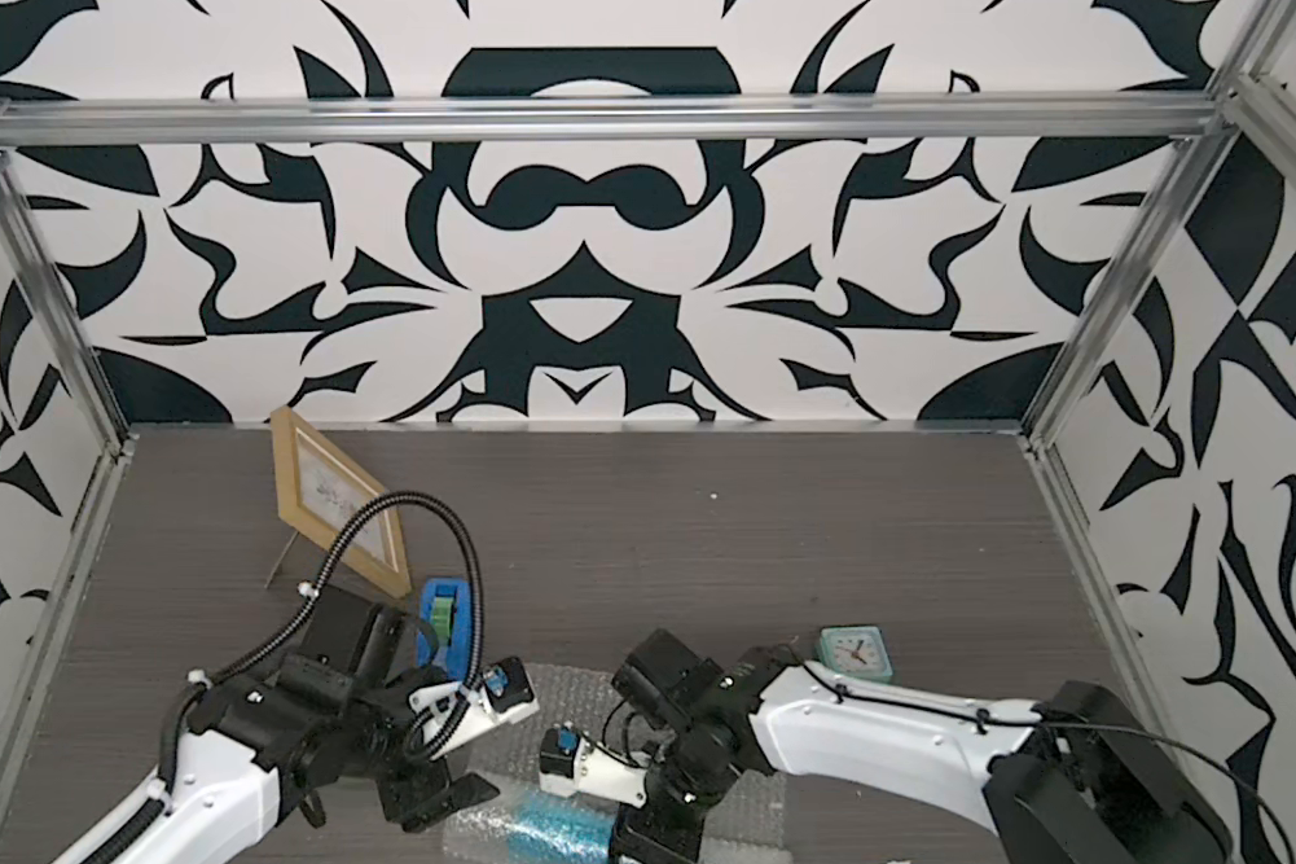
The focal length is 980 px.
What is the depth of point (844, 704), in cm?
60.7
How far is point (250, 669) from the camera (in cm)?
63.8
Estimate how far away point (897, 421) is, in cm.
127.4
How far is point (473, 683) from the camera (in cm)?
68.3
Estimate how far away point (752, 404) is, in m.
1.265
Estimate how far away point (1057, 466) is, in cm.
126.5
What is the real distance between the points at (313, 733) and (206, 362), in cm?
74.6
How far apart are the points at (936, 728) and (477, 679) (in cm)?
29.6
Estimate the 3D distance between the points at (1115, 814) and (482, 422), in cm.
88.3
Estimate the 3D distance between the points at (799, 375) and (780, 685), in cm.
66.3
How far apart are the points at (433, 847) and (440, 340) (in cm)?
58.6
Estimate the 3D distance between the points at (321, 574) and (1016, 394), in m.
0.978
